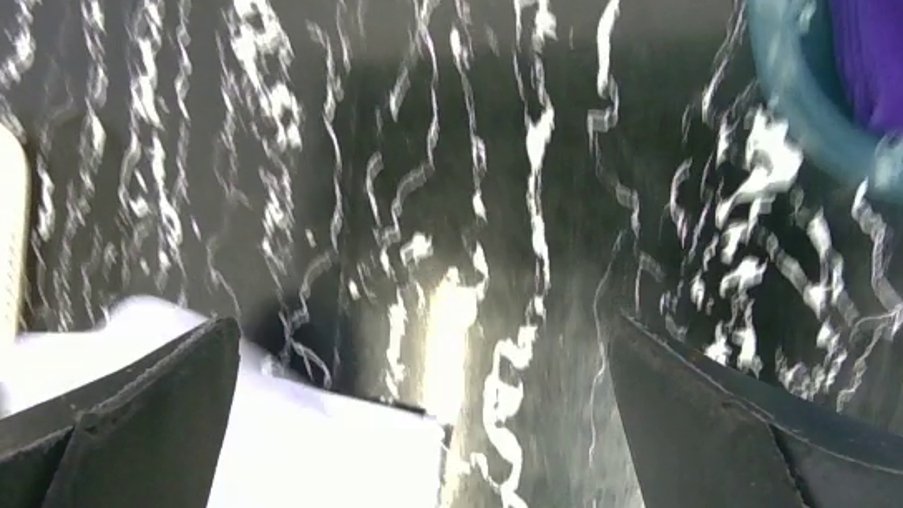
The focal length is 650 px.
From the wrist camera, does the cloth at pixel <893, 30> show up left or right of the gripper?
Right, I think.
Along the gripper's axis, how far is the cloth at pixel <893, 30> ahead of the jaws?
Estimated 19.0 centimetres.
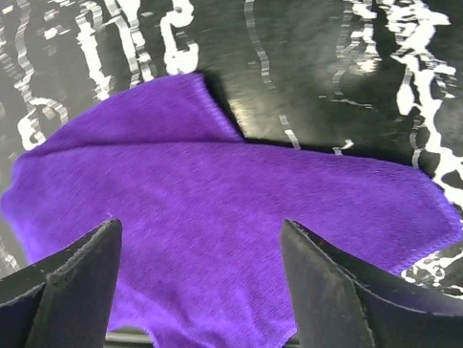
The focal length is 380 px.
From the wrist camera, does the purple towel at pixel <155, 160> show up left or right of the gripper?
Left, I think.
Along the gripper's axis, how far is the purple towel ahead of the jaws?
Estimated 10.7 centimetres.
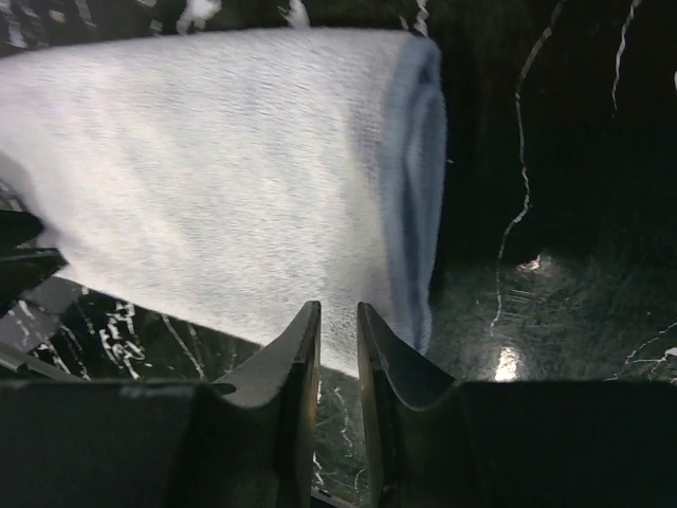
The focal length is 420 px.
From the wrist camera, does the towel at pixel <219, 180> show up left or right of the gripper?
Left, I think.
Along the gripper's axis, how far is the towel ahead of the jaws?
Estimated 4.5 centimetres.
